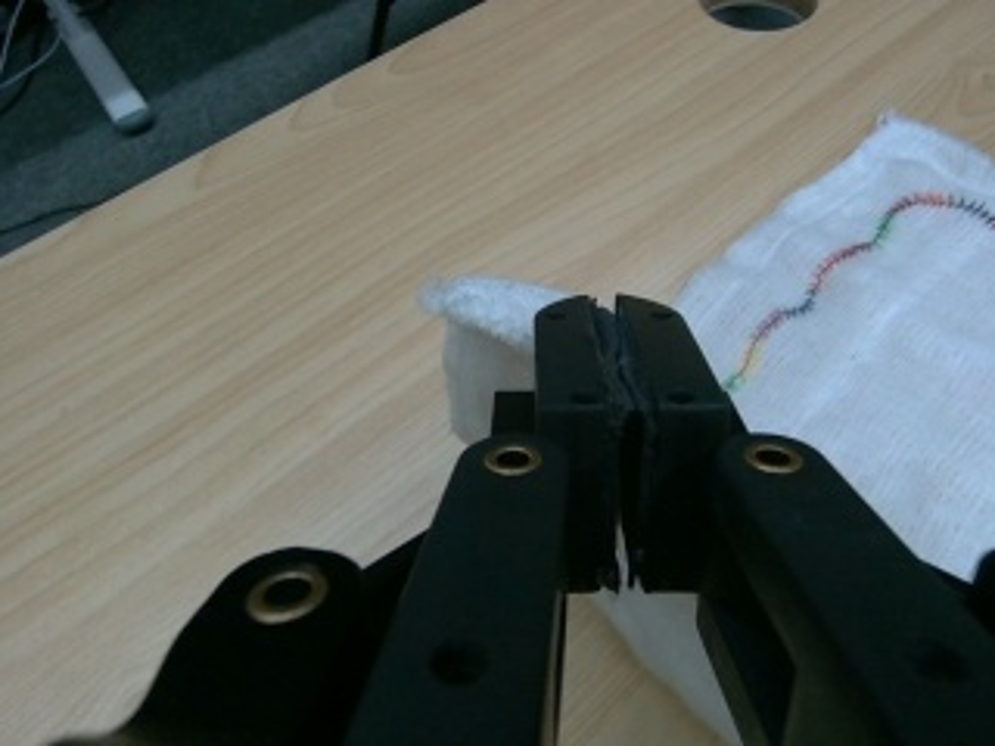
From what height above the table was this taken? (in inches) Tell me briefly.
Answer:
The lens's height over the table is 6.5in.
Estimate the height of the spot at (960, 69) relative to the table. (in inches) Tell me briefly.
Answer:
Relative to the table, the height of the spot at (960, 69) is 0.0in.
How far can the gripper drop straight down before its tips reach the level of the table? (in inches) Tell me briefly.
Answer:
To bring its tips level with the table, the hand must descend 2.7in.
